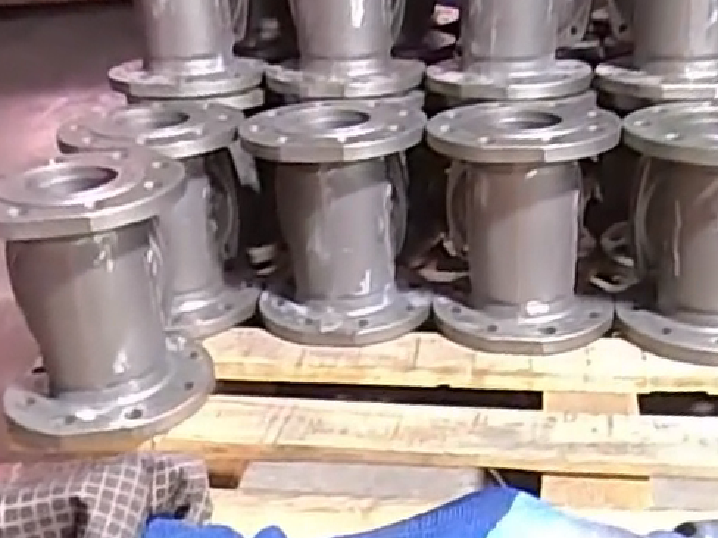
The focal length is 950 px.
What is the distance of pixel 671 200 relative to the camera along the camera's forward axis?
0.903 meters

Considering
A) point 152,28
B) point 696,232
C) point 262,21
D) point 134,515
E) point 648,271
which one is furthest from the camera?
point 262,21

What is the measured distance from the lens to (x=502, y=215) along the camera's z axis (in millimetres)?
948

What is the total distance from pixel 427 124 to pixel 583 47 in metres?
0.302

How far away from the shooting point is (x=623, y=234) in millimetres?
1177

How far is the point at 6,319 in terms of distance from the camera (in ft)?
4.824

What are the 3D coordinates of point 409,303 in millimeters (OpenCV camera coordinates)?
(55, 37, 1019)

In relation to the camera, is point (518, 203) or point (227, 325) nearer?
point (518, 203)

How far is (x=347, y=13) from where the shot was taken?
1.059 meters

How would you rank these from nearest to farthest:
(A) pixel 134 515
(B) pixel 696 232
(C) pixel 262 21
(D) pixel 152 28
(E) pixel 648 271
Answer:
(A) pixel 134 515 → (B) pixel 696 232 → (E) pixel 648 271 → (D) pixel 152 28 → (C) pixel 262 21

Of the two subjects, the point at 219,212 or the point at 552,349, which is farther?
the point at 219,212

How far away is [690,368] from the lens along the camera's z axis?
2.946 feet

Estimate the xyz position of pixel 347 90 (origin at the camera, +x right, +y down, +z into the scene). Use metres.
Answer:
(-0.012, -0.199, 1.055)

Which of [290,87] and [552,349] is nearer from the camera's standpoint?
[552,349]

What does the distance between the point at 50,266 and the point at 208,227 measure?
0.754 ft

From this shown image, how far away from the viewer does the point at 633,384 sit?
2.942ft

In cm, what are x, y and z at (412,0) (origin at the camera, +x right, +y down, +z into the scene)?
(7.0, -35.0, 123.3)

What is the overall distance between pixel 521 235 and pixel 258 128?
0.286m

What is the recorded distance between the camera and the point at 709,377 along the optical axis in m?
0.885

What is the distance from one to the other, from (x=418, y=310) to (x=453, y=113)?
8.38 inches

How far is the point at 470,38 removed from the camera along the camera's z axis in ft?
3.547

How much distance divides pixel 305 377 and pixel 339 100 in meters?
0.306

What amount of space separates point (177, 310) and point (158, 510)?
80.3cm
